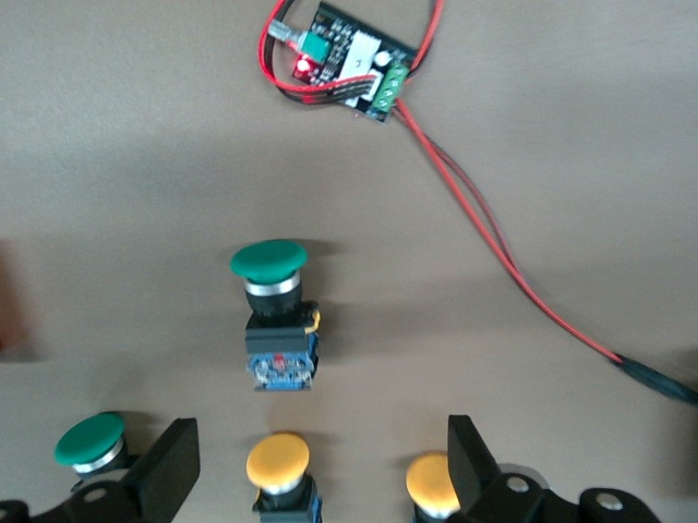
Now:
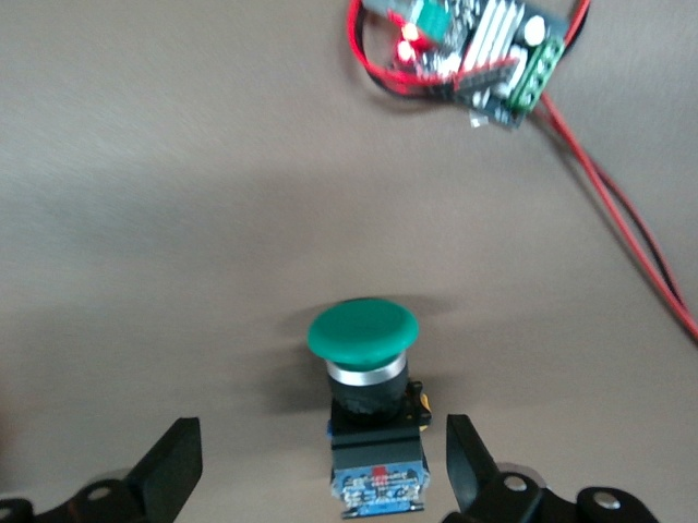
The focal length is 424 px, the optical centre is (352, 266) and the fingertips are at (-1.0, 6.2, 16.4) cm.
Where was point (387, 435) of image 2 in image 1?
[283, 332]
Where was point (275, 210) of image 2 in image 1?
[215, 173]
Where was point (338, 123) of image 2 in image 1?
[259, 114]
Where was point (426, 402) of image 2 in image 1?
[318, 317]
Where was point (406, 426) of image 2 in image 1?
[296, 327]
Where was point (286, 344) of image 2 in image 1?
[222, 270]
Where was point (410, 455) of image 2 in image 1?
[299, 348]
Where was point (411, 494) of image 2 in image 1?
[302, 377]
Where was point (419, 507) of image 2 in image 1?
[308, 388]
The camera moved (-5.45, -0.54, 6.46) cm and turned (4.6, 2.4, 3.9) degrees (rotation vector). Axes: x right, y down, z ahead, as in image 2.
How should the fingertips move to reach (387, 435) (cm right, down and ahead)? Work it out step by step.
Same point in image 1: (283, 332)
Lens distortion: small
Without the rotation = (283, 332) rotated by (-4.6, -2.4, -3.9) degrees = (269, 373)
Shift in x = 269 - 387 = -118 px
Pixels from centre = 269 - 352 = -83 px
Depth = (focal length * move right - pixels from centre * move ahead) / shift = (424 * (-5.45) - (-83) * 6.46) / (-118) = (-2310.8 - (-536.18)) / (-118) = -1774.62 / (-118) = 15.0 cm
Right of the camera = (x - centre x) * depth / focal length = (387 - 352) * 15.0 / 424 = 1.2 cm
Down from the camera = (y - centre y) * depth / focal length = (435 - 266) * 15.0 / 424 = 6.0 cm
Offset = (right, down, depth) - fingertips = (1.2, 6.0, 15.0) - (-1.0, 6.2, 16.4) = (2.2, -0.2, -1.4) cm
Would the fingertips close on that exact spot? maybe
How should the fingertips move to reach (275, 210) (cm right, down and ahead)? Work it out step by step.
Same point in image 1: (215, 173)
Lens distortion: small
Without the rotation = (215, 173) rotated by (-4.6, -2.4, -3.9) degrees = (192, 217)
Shift in x = 192 - 275 = -83 px
Pixels from centre = 192 - 352 = -160 px
Depth = (focal length * move right - pixels from centre * move ahead) / shift = (424 * (-5.45) - (-160) * 6.46) / (-83) = (-2310.8 - (-1033.6)) / (-83) = -1277.2 / (-83) = 15.4 cm
Right of the camera = (x - centre x) * depth / focal length = (275 - 352) * 15.4 / 424 = -2.8 cm
Down from the camera = (y - centre y) * depth / focal length = (210 - 266) * 15.4 / 424 = -2.0 cm
Offset = (right, down, depth) - fingertips = (-2.8, -2.0, 15.4) - (-1.0, 6.2, 16.4) = (-1.8, -8.2, -1.0) cm
Would the fingertips close on that exact spot? no
